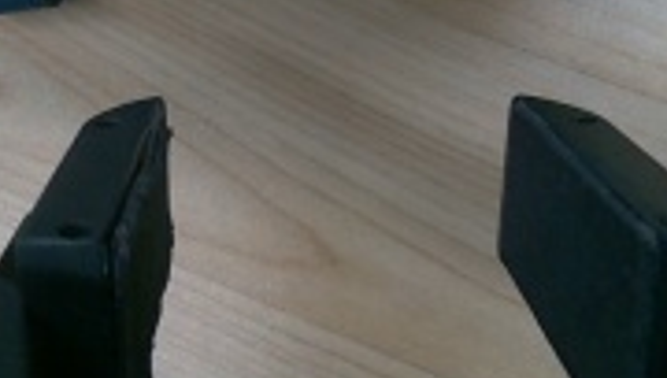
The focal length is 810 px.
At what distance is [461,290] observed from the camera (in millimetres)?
163

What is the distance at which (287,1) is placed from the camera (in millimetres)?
165

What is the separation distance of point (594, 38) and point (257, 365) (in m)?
0.094

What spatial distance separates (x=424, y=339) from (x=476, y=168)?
3.5cm

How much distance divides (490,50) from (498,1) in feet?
0.033

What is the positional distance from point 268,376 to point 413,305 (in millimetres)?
32

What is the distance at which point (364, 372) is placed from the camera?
0.164 m

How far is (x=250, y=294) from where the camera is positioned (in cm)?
16.5

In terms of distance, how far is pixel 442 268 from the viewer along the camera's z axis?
16.3cm

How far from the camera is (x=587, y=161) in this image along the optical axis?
0.286 feet

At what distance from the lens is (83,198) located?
79mm

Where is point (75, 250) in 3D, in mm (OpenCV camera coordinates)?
(-23, 5, 71)

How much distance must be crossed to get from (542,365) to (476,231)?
28 mm

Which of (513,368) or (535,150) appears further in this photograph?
(513,368)

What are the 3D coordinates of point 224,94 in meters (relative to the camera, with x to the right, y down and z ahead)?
(-0.023, -0.020, 0.165)

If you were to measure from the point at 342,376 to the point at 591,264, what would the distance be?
8.8cm

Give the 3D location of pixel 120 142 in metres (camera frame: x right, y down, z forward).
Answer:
(-0.025, -0.005, 0.092)

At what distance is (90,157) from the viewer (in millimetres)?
88

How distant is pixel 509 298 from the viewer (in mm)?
163

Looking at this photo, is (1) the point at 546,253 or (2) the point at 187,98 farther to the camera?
(2) the point at 187,98

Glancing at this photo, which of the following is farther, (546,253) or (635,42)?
(635,42)
